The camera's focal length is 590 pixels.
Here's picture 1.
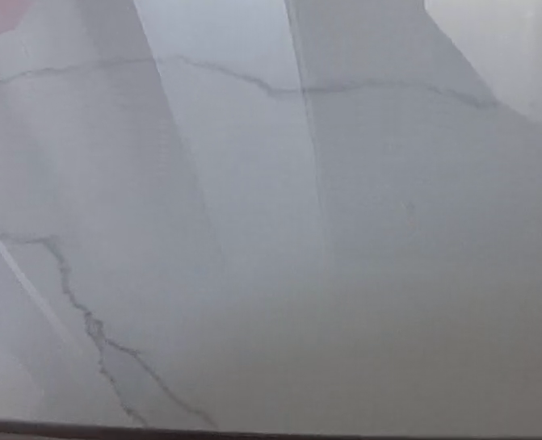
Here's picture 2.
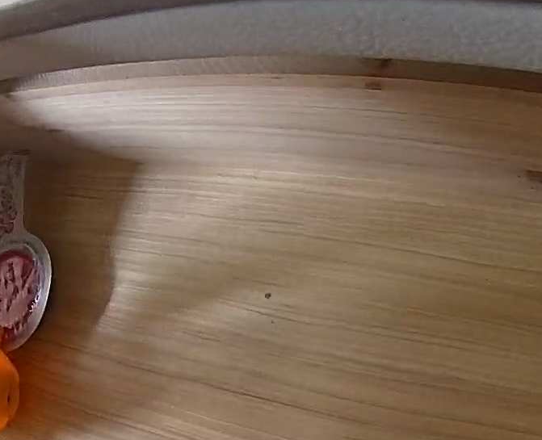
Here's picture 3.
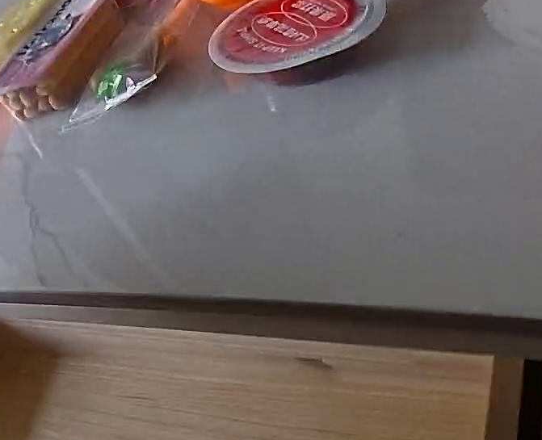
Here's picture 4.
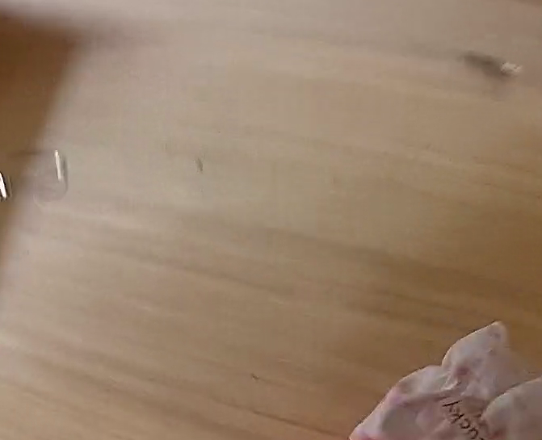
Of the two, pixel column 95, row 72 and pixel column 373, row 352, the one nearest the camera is pixel column 373, row 352.
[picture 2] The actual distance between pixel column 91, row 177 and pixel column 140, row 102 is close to 7.8 cm.
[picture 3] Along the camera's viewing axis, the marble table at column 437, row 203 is 13.7 cm out.
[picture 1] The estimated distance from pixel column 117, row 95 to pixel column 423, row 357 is 19.3 cm.
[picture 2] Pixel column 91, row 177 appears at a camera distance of 30.8 cm.
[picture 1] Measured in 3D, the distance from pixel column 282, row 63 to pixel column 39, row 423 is 17.6 cm.
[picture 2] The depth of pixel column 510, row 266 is 21.0 cm.
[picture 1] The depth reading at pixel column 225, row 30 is 29.6 cm.
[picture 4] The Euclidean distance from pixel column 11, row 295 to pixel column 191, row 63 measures 12.0 cm.
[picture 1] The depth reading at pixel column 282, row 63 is 25.5 cm.
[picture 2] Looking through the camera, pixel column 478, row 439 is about 18.7 cm away.
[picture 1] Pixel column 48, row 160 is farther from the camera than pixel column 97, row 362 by 8.6 cm.
